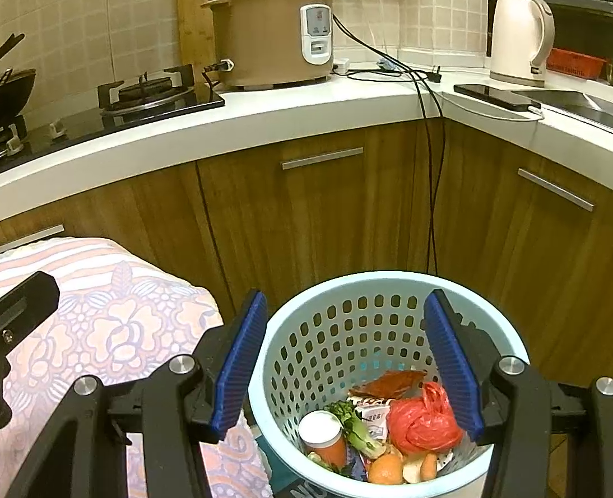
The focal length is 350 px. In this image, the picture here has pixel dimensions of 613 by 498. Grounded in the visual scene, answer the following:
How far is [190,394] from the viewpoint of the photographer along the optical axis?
7.7 cm

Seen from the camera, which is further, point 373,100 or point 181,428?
point 373,100

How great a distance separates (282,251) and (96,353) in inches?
15.48

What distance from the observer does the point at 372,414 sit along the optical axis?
1.320 ft

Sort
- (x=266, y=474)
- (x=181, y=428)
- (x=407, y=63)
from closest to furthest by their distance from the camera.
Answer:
(x=181, y=428), (x=266, y=474), (x=407, y=63)

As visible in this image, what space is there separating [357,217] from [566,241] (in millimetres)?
374

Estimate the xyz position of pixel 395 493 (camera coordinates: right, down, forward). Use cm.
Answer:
(5.7, 18.0, 19.8)

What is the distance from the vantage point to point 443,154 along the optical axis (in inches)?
23.71

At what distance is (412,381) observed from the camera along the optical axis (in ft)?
1.453

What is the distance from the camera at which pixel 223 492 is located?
0.182 m

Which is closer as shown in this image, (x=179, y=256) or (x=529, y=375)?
(x=529, y=375)

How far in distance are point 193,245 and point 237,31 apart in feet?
1.322

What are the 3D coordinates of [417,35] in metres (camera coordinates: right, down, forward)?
(0.353, -0.707, 0.941)

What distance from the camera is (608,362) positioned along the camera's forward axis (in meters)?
0.360

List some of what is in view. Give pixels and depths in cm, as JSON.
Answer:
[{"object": "red wrapper", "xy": [391, 384], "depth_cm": 44.3}, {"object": "light blue perforated trash basket", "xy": [350, 316], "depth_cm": 42.2}, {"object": "white lid", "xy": [322, 434], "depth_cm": 37.0}, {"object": "red plastic bag", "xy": [422, 423], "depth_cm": 35.9}, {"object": "rice cooker", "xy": [274, 31], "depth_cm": 54.0}, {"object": "white L-shaped counter", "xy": [294, 115], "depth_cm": 47.4}]

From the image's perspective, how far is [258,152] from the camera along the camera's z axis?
49.7cm

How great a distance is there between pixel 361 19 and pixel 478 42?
0.424 meters

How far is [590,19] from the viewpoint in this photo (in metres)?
0.575
